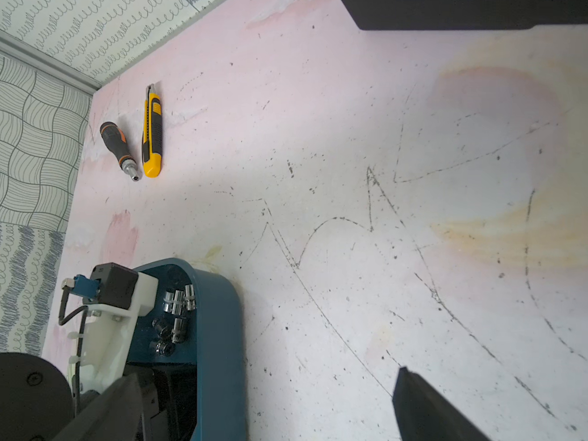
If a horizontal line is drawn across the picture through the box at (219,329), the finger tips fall below it.
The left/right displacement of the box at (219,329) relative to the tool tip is 39 millimetres left.
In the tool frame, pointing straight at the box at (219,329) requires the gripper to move down.
